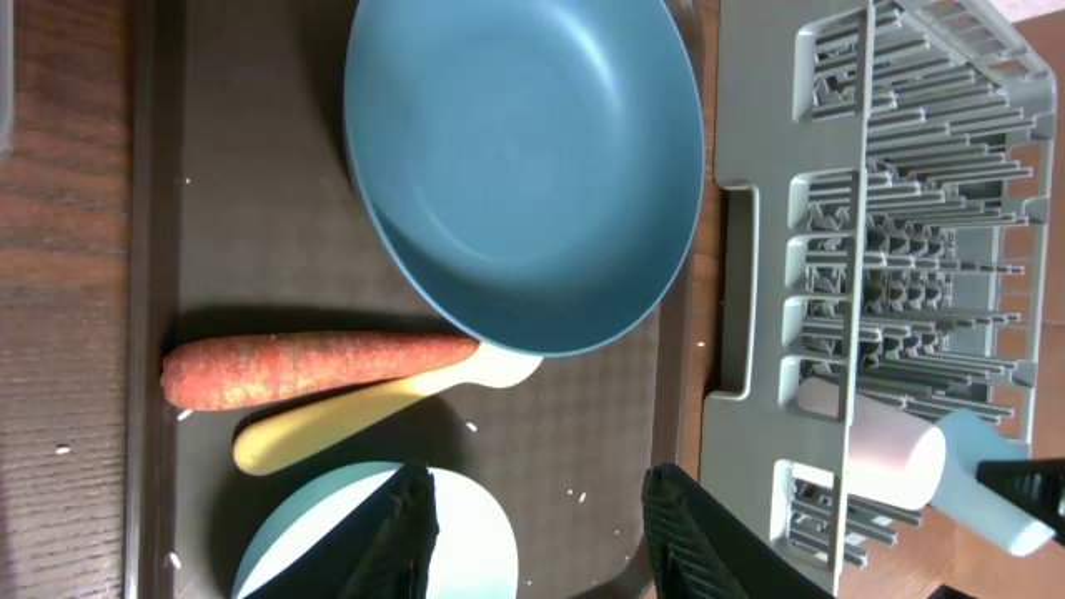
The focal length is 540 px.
- the carrot seen at [227, 373] camera distance: 19.0 centimetres
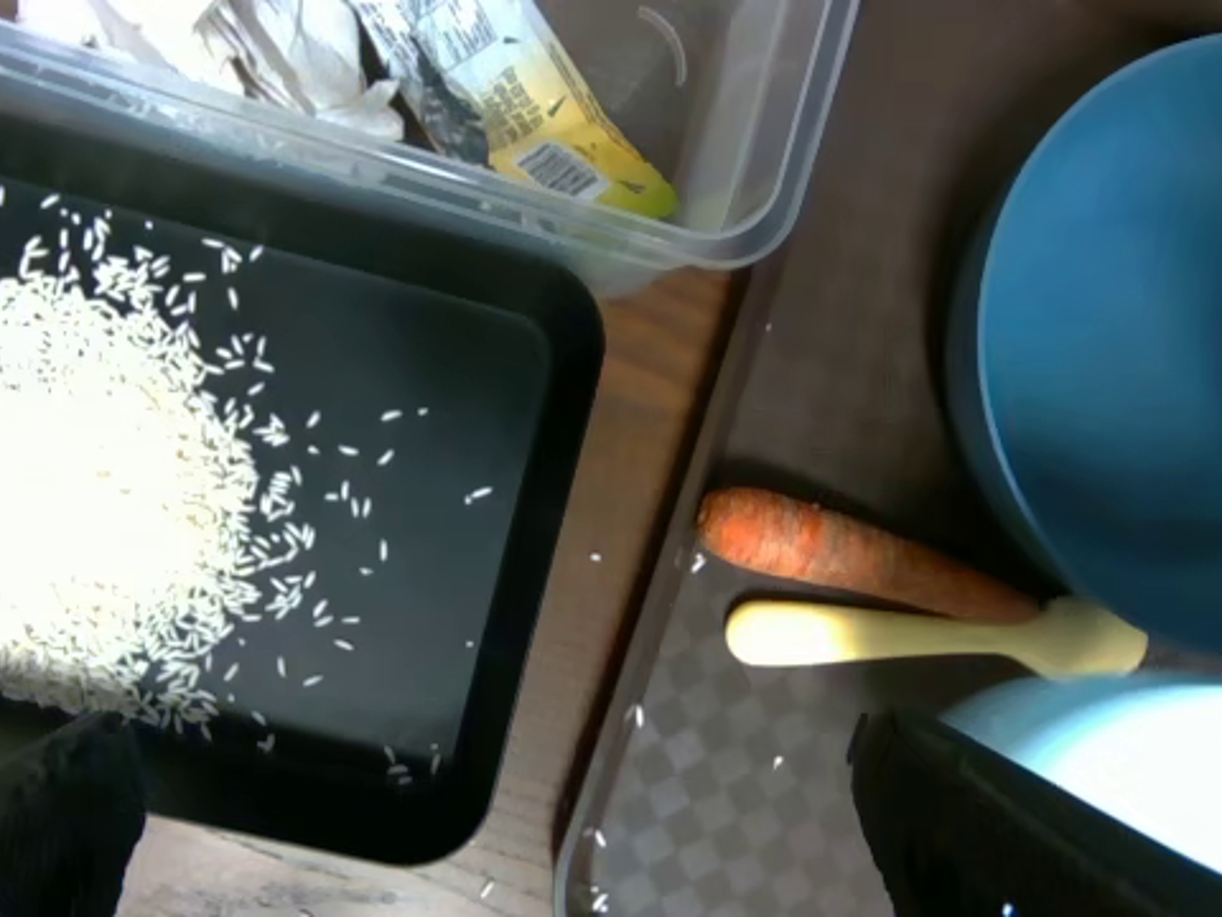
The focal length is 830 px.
- the carrot seen at [777, 536] camera distance: 26.9 centimetres
